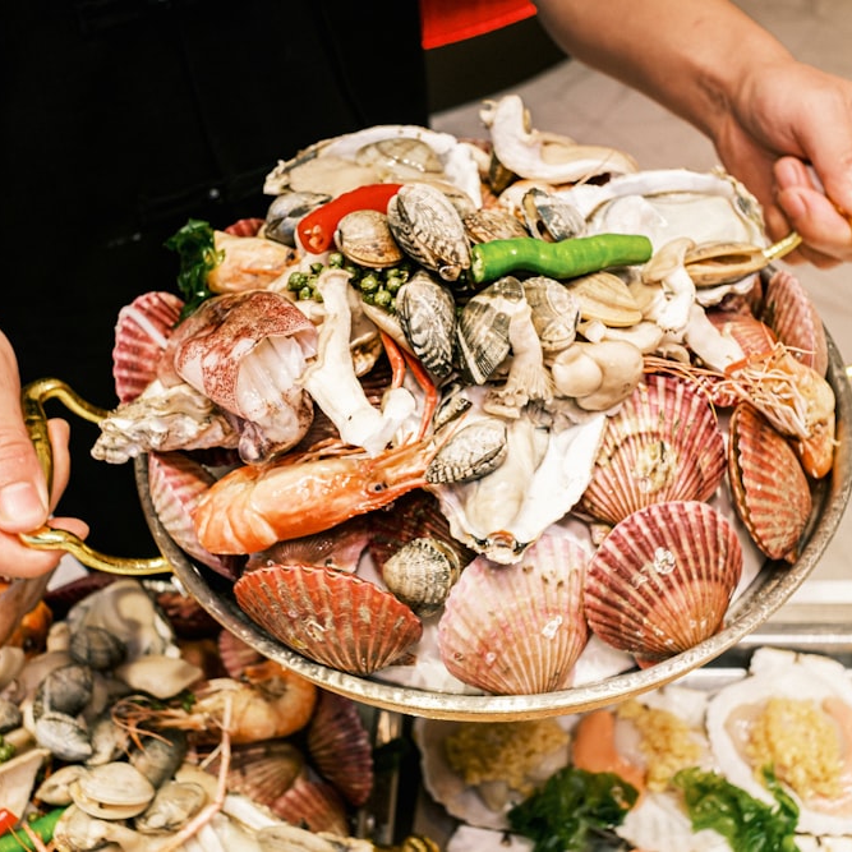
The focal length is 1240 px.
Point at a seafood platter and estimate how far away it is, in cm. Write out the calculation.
Position in the image: (479, 422)
Edges: (32, 409), (850, 428)
Apparent size = sqrt((850 - 32)^2 + (428 - 409)^2) = 818 px
Actual size ≈ 36.5 cm
Distance from the camera = focal length * actual size / apparent size = 1240 * 36.5 / 818 = 55.3 cm
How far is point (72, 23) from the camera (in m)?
0.765
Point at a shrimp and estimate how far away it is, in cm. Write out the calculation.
Position in the image: (304, 494)
Edges: (197, 525), (432, 456)
Apparent size = sqrt((432 - 197)^2 + (525 - 456)^2) = 245 px
Actual size ≈ 10.7 cm
Distance from the camera = focal length * actual size / apparent size = 1240 * 10.7 / 245 = 54.2 cm
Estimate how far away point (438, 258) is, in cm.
52.7
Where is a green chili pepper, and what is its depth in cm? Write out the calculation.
Position in the image: (557, 256)
Edges: (470, 262), (652, 248)
Apparent size = sqrt((652 - 470)^2 + (262 - 248)^2) = 183 px
Actual size ≈ 8.1 cm
Distance from the camera = focal length * actual size / apparent size = 1240 * 8.1 / 183 = 54.9 cm
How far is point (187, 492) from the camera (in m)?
0.569
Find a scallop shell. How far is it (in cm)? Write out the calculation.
Position in the image: (330, 616)
Edges: (235, 584), (414, 643)
Apparent size = sqrt((414 - 235)^2 + (643 - 584)^2) = 188 px
Actual size ≈ 8.1 cm
Distance from the camera = focal length * actual size / apparent size = 1240 * 8.1 / 188 = 53.4 cm
